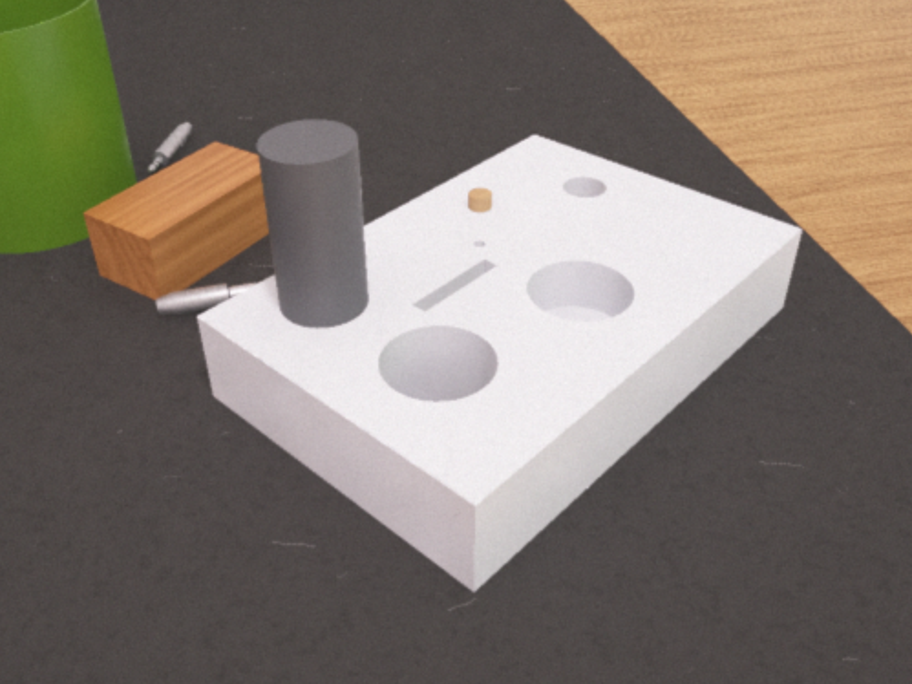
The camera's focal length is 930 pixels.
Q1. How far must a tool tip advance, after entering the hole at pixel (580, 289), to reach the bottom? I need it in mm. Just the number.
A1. 21

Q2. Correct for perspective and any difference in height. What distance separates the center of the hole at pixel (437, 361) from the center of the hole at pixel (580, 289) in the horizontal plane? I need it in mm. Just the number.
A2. 65

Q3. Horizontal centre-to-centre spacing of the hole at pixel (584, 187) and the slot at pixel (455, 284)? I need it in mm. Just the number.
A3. 91

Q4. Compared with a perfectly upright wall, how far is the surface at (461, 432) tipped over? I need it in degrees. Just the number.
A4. 90

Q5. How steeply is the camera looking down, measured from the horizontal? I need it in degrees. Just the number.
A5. 38

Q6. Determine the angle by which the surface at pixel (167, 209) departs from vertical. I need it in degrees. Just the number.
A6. 90

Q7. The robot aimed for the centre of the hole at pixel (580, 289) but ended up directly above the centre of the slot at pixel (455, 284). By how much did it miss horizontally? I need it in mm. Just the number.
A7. 45

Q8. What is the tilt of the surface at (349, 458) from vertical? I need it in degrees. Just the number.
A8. 0

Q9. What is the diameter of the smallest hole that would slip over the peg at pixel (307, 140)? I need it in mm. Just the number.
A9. 32

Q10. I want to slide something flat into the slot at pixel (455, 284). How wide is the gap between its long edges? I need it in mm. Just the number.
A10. 7

